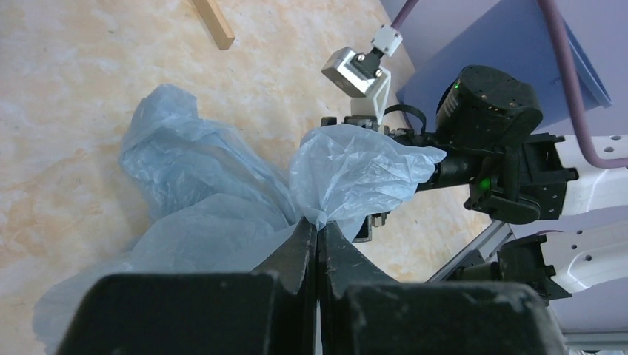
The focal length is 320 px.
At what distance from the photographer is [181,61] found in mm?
359

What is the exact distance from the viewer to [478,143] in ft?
0.871

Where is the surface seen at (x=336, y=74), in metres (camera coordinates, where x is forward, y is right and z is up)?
(0.266, 0.014, 0.086)

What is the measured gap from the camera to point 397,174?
5.36 inches

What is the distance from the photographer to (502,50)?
0.476m

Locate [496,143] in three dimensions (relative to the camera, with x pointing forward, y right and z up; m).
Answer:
(0.265, 0.148, 0.028)

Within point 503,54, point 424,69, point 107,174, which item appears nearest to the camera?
point 107,174

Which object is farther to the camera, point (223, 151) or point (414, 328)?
point (223, 151)

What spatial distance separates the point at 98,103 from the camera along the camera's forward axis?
0.936 feet

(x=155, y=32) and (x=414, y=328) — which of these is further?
(x=155, y=32)

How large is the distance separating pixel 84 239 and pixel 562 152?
41.0cm

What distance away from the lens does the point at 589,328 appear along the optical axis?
2.272ft

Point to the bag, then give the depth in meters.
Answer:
(348, 174), 0.132 meters

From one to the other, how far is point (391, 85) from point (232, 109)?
39.3 centimetres

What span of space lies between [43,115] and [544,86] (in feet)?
1.950

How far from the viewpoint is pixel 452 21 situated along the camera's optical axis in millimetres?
754

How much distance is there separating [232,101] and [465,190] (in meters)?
0.533

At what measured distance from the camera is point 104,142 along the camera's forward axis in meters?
0.276
